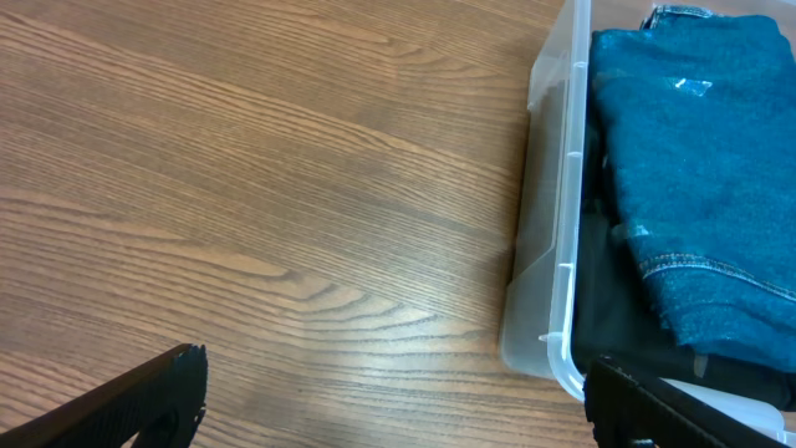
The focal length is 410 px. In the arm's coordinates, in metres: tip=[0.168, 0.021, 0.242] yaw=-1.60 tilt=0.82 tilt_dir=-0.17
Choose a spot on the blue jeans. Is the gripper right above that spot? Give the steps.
Blue jeans: at (692, 93)
Spot straight below the gripper: (348, 372)
Error right in the picture ≈ 0.276 m
Error up in the picture ≈ 0.226 m
Picture right, in the arm's axes = (cos(yaw), sin(yaw)) = (cos(-1.60), sin(-1.60)) = (-0.029, -1.000)
Picture up, in the arm's axes = (-sin(yaw), cos(yaw)) = (1.000, -0.029)
Move = error right × picture right + error up × picture up = 0.276 × (-0.029, -1.000) + 0.226 × (1.000, -0.029) = (0.218, -0.283) m
Goal = tip + move = (0.168, 0.021) + (0.218, -0.283) = (0.386, -0.262) m
Length of the move = √(0.218² + (-0.283)²) = 0.357 m
Lined up (within 0.02 m)? 0.357 ≥ 0.02, so no
